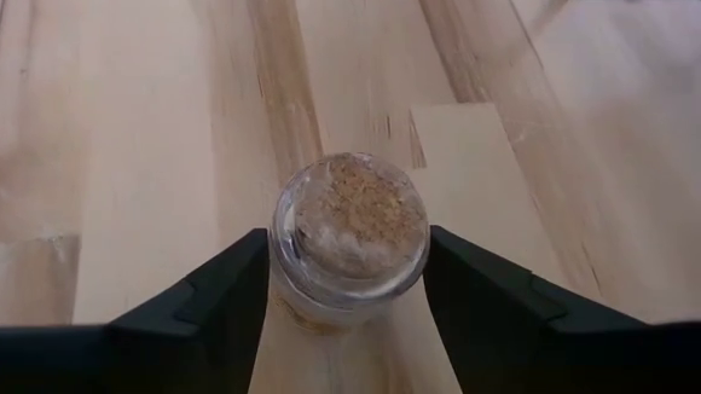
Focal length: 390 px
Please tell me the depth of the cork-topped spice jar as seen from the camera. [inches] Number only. 3.6
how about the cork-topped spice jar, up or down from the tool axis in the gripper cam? up
